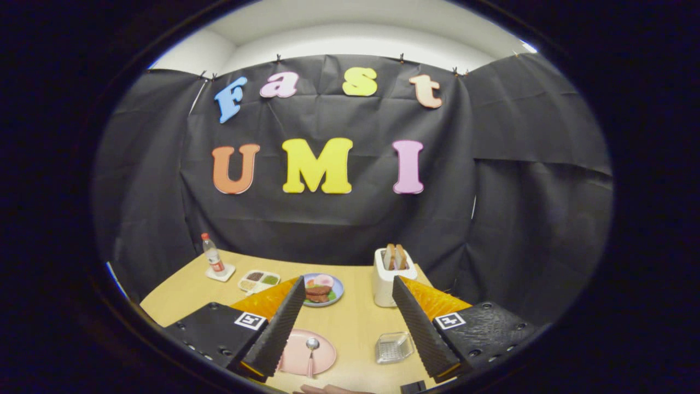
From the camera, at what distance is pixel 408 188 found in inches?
33.82

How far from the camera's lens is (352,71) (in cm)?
71.5

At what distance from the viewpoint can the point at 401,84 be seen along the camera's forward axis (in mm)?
750

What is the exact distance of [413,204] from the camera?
88.4 cm

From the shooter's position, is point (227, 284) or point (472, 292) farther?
point (472, 292)

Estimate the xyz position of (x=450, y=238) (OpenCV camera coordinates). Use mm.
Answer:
(547, 243, 886)

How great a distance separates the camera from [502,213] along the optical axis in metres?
0.622

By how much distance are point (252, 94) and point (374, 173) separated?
896 mm

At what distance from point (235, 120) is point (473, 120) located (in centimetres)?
136.8

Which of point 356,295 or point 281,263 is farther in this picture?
point 281,263

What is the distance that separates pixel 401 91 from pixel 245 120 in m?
0.877

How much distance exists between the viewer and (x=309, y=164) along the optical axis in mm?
812

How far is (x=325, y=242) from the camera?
0.880m

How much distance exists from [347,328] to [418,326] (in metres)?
0.483

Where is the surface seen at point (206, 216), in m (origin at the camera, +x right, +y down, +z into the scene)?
(-0.910, 0.107, 0.792)

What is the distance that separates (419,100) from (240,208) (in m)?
1.188

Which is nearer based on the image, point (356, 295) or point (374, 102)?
point (356, 295)

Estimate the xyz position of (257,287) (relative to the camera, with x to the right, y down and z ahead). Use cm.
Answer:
(-37.3, 37.8, 51.8)

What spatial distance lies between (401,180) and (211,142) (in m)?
1.130

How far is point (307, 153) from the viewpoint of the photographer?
0.800 meters

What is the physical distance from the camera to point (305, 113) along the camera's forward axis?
2.483 ft
